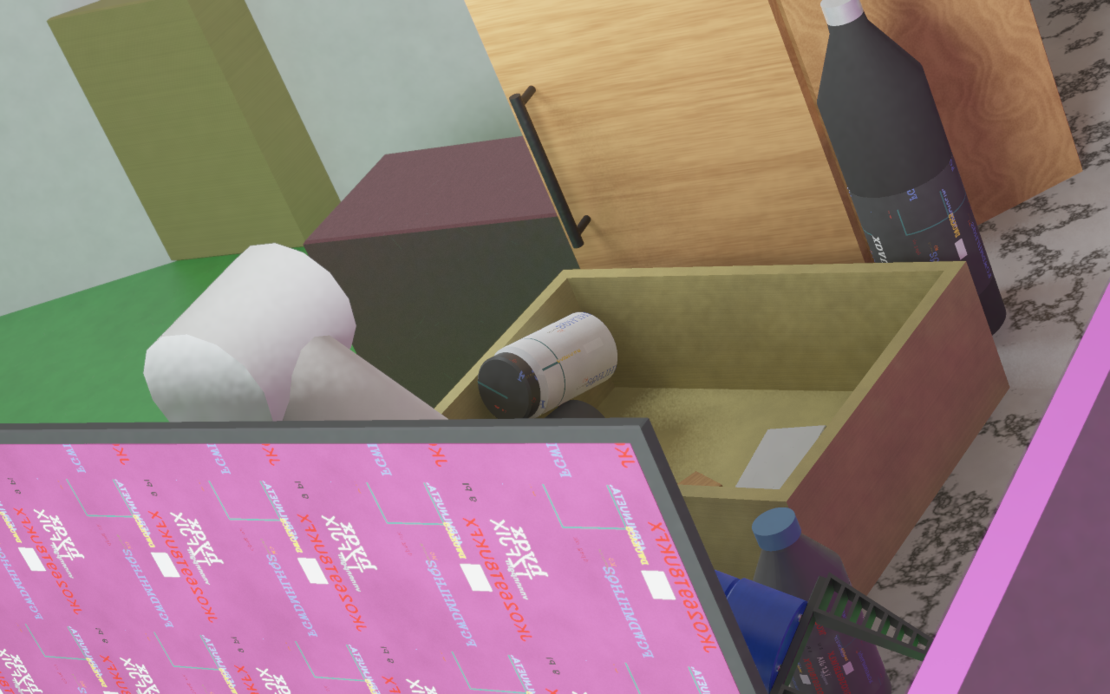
| true distance the bottle at (x=897, y=153) to the jar at (x=547, y=368) | 0.33m |
| depth of the jar at (x=547, y=368) | 2.00m |
| direct distance point (x=662, y=392)–point (x=293, y=657) | 0.84m |
| measured depth of point (x=900, y=224) | 1.96m |
| point (x=293, y=657)/point (x=772, y=389) closer to camera | Point (x=293, y=657) |
| point (x=662, y=392) z-depth | 2.14m |
| the bottle at (x=897, y=153) z-depth | 1.93m |
